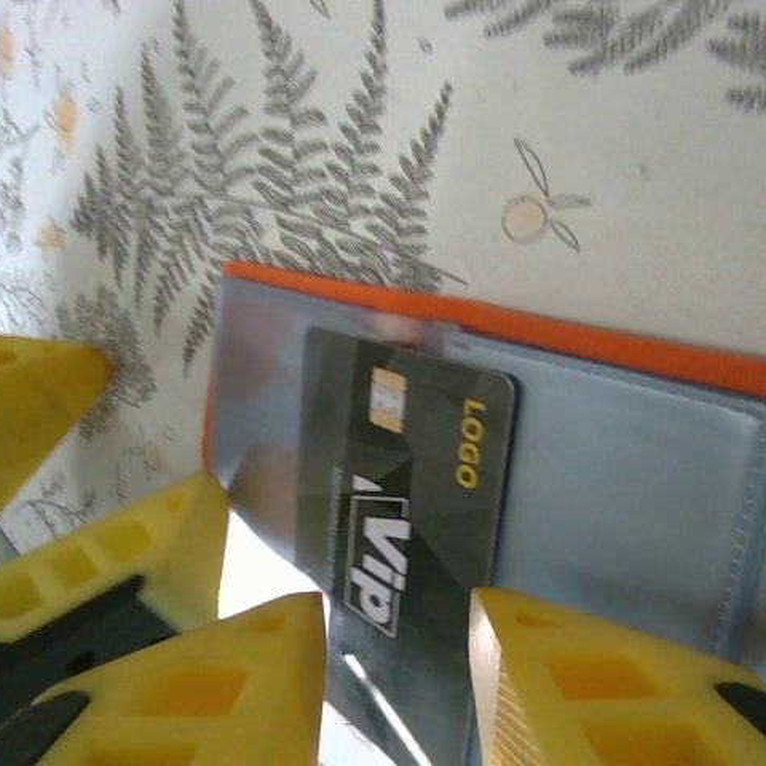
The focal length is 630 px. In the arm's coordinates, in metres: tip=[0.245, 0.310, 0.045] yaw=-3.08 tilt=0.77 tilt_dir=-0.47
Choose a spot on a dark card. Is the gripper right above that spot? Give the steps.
Dark card: pixel (410, 479)
Going straight down, the gripper lands at: (496, 565)
Error right in the image ≈ -0.020 m
Error up in the image ≈ 0.013 m
Image right, in the arm's axes = (cos(yaw), sin(yaw)) = (cos(-3.08), sin(-3.08)) = (-0.998, -0.062)
Image up, in the arm's axes = (-sin(yaw), cos(yaw)) = (0.062, -0.998)
Move = error right · image right + error up · image up = -0.020 · (-0.998, -0.062) + 0.013 · (0.062, -0.998) = (0.021, -0.012) m
Target = tip + move = (0.245, 0.310) + (0.021, -0.012) = (0.266, 0.298) m
Distance to move = √(0.021² + (-0.012)²) = 0.024 m
Lined up (within 0.02 m)? 0.024 ≥ 0.02, so no
